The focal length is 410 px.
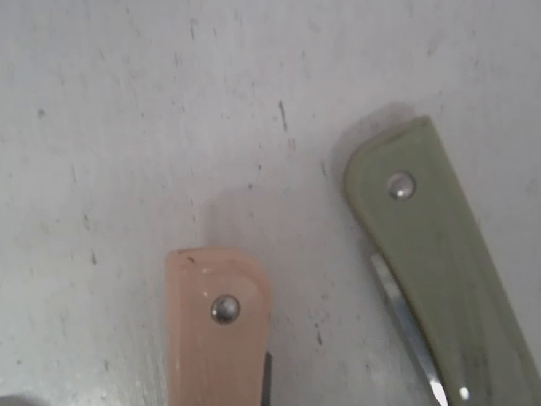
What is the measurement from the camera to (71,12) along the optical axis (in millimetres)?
85

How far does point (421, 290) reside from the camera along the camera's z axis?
0.09 meters

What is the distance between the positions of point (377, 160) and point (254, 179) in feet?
0.09

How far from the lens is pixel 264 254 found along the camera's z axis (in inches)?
3.72

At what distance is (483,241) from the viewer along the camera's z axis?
3.80 inches

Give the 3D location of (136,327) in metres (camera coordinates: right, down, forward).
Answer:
(-0.031, 0.027, 0.090)

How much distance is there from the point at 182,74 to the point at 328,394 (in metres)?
0.07

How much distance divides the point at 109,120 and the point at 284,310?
0.184 ft

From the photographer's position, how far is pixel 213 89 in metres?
0.09

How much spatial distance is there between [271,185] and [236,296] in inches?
0.98

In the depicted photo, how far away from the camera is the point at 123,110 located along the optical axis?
88mm

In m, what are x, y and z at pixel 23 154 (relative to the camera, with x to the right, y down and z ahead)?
(-0.056, -0.011, 0.085)

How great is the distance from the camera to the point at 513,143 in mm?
103

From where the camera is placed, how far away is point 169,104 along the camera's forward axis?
0.296ft

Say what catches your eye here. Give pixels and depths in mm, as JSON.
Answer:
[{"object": "peach-pink knife", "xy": [221, 355], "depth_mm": 82}, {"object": "grey-green knife", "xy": [466, 355], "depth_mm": 95}]
